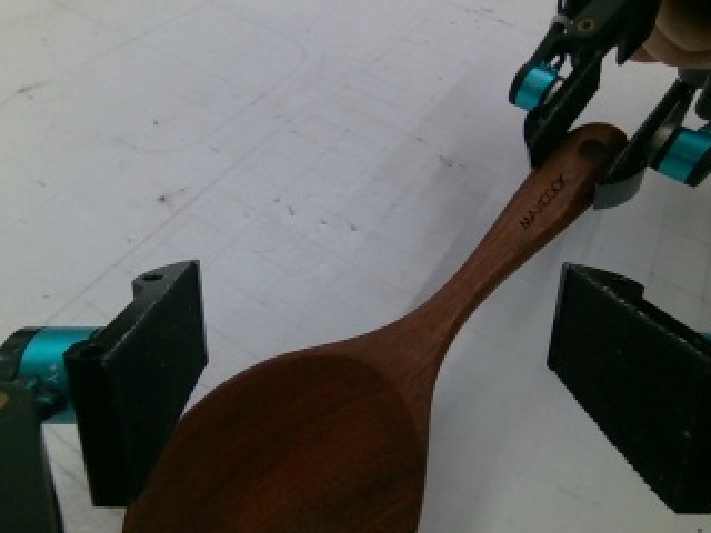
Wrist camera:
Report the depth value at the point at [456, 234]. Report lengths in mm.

231 millimeters

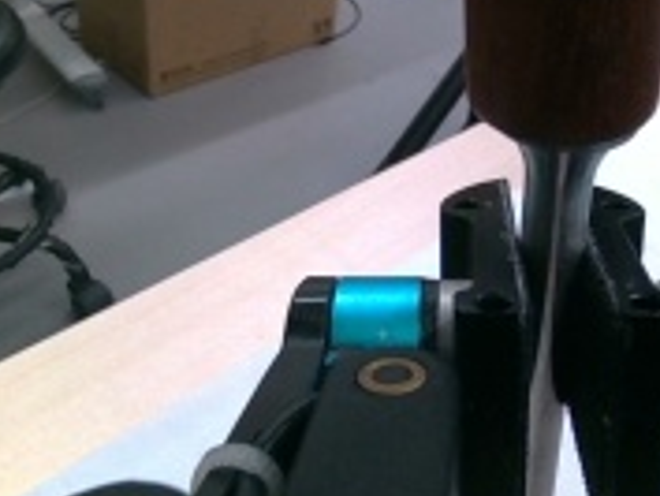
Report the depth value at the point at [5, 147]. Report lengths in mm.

1612 millimeters

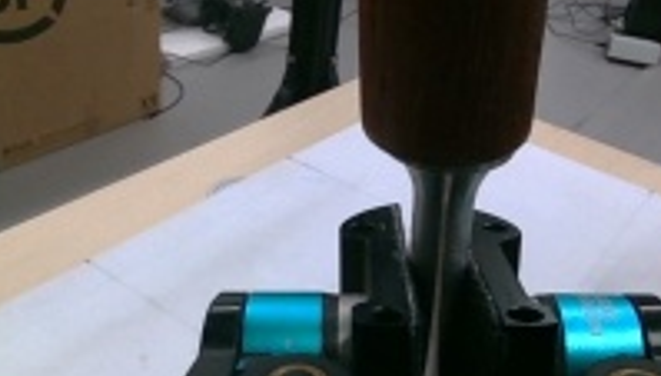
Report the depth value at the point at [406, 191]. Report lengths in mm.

584 millimeters

